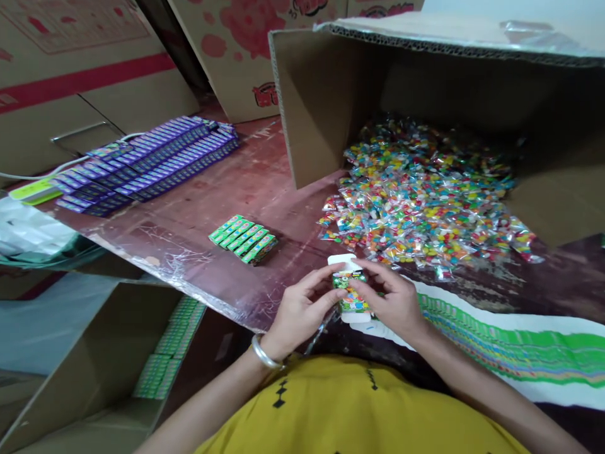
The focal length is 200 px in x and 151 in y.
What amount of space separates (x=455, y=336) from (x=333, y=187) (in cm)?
48.1

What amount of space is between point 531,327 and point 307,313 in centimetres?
37.7

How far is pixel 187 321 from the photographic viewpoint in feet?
3.203

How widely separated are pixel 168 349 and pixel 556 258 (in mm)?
1410

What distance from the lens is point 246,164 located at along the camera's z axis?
617mm

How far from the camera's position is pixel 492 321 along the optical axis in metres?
0.298

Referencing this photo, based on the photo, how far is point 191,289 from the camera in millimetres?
415

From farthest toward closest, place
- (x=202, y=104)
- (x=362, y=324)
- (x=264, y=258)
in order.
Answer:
(x=202, y=104) > (x=264, y=258) > (x=362, y=324)

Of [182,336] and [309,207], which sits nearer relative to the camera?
[309,207]

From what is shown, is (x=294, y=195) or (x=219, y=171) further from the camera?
(x=219, y=171)

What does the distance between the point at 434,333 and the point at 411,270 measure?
0.165 m

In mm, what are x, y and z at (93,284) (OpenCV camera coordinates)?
(-1164, 431, 1282)

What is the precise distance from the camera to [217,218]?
51.0 cm

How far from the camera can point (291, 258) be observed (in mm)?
434

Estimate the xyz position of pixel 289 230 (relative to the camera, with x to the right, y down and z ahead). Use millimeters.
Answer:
(-29, 11, 471)

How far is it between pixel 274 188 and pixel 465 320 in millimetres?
557

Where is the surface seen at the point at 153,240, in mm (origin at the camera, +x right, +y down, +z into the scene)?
(-333, 41, 496)

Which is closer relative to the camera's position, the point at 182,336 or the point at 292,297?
the point at 292,297

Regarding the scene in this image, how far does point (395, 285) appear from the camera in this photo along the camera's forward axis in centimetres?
24.5

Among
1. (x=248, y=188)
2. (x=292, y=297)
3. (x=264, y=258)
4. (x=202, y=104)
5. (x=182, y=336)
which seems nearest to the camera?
(x=292, y=297)

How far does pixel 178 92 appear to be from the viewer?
2.426ft

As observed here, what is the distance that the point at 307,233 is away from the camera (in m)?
0.463

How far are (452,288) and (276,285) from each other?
1.151 ft
